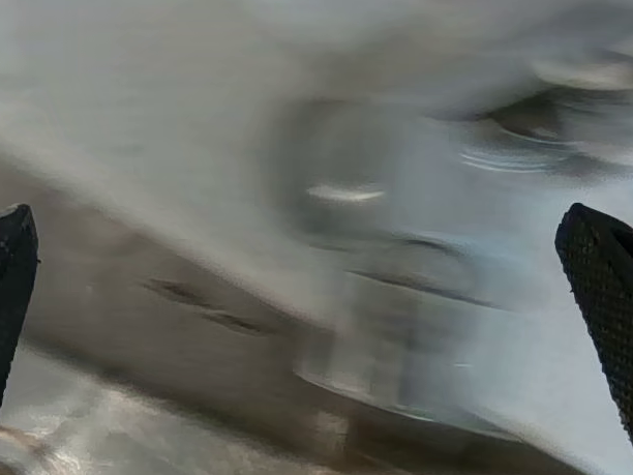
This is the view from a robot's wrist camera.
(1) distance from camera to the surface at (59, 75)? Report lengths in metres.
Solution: I'd say 0.211 metres.
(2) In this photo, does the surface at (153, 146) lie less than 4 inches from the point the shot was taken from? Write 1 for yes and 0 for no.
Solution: 0
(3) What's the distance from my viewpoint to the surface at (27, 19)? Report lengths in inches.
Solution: The surface at (27, 19) sits about 8.1 inches away.
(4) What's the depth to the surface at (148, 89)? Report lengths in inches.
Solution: 9.2 inches.
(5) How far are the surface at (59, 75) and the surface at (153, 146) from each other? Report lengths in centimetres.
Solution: Somewhere around 4.0 centimetres.
